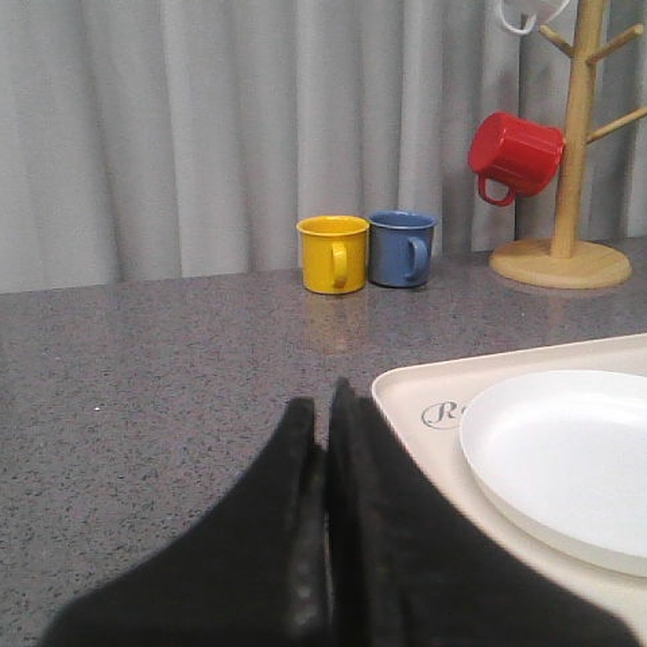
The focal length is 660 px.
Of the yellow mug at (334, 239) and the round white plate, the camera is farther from the yellow mug.
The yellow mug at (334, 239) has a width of 7 centimeters.
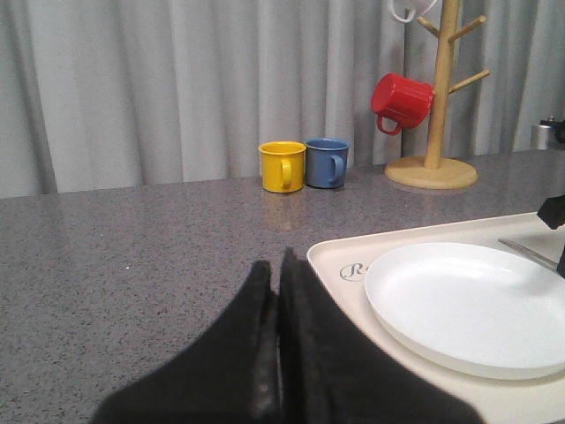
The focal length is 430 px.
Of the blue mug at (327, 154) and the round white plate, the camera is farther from the blue mug.
